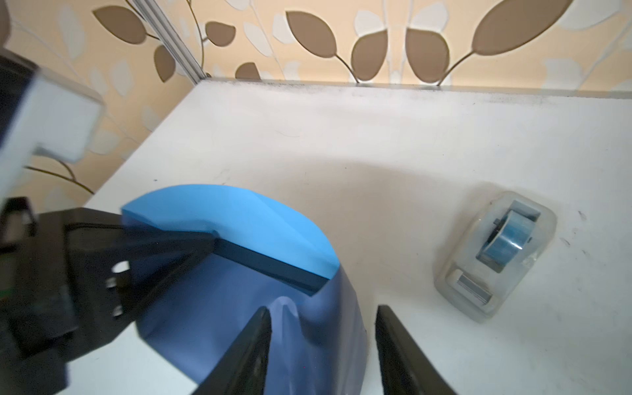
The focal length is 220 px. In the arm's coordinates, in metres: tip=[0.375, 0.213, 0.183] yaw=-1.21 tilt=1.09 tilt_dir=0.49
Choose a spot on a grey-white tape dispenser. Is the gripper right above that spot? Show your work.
Grey-white tape dispenser: at (495, 260)
Spot straight below the gripper: (362, 340)
Gap right in the picture ≈ 0.135 m
Gap up in the picture ≈ 0.055 m
Picture right, in the arm's axes = (cos(yaw), sin(yaw)) = (cos(-1.21), sin(-1.21)) = (0.353, -0.936)
Picture up, in the arm's axes = (-sin(yaw), cos(yaw)) = (0.936, 0.353)
Move = gap right * picture right + gap up * picture up = 0.135 * (0.353, -0.936) + 0.055 * (0.936, 0.353) = (0.099, -0.107) m
Target = tip + move = (0.375, 0.213) + (0.099, -0.107) = (0.474, 0.106) m
Distance to move = sqrt(0.099^2 + (-0.107)^2) = 0.146 m
Lined up (within 0.02 m)? 0.146 >= 0.02, so no
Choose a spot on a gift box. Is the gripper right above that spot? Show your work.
Gift box: at (273, 265)
Spot straight below the gripper: (362, 340)
Gap right in the picture ≈ -0.044 m
Gap up in the picture ≈ 0.038 m
Picture right, in the arm's axes = (cos(yaw), sin(yaw)) = (cos(-1.21), sin(-1.21)) = (0.353, -0.936)
Picture up, in the arm's axes = (-sin(yaw), cos(yaw)) = (0.936, 0.353)
Move = gap right * picture right + gap up * picture up = -0.044 * (0.353, -0.936) + 0.038 * (0.936, 0.353) = (0.020, 0.055) m
Target = tip + move = (0.375, 0.213) + (0.020, 0.055) = (0.395, 0.268) m
Distance to move = sqrt(0.020^2 + 0.055^2) = 0.059 m
Lined up (within 0.02 m)? 0.059 >= 0.02, so no
